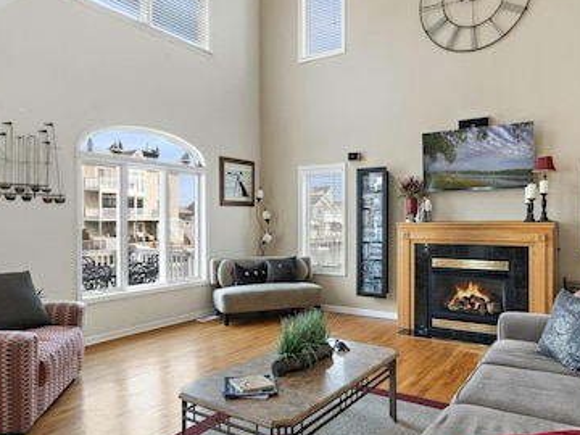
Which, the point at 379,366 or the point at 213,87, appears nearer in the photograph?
the point at 379,366

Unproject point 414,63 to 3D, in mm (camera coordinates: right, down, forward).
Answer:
(1616, -1980, 5958)

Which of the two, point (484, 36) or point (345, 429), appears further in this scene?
point (484, 36)

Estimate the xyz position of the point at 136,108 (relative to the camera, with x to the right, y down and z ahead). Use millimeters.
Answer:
(-1811, -1275, 5422)

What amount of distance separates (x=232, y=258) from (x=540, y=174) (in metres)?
4.05

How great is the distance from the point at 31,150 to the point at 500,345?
14.5 feet

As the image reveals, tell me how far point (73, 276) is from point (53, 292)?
250mm

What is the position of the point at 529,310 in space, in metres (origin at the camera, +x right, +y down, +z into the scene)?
(2.47, 0.96, 4.69)

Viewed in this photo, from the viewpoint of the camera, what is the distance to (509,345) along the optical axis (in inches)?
116

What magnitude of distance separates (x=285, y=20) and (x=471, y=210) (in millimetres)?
4015

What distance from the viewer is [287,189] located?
6.98 metres

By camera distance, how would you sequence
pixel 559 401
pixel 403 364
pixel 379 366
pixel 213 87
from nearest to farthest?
pixel 559 401 → pixel 379 366 → pixel 403 364 → pixel 213 87

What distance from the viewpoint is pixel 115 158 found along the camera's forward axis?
523 cm

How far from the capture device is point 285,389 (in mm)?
2231

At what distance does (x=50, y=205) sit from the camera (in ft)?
15.1

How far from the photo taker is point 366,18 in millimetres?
6353

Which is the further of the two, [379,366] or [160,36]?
[160,36]

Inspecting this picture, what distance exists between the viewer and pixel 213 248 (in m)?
6.42

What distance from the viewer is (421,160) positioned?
231 inches

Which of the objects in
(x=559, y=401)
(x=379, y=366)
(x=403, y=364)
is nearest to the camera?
(x=559, y=401)

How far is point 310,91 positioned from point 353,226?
2.11 m

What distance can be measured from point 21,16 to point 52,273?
2.47 meters

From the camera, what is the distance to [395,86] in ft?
20.0
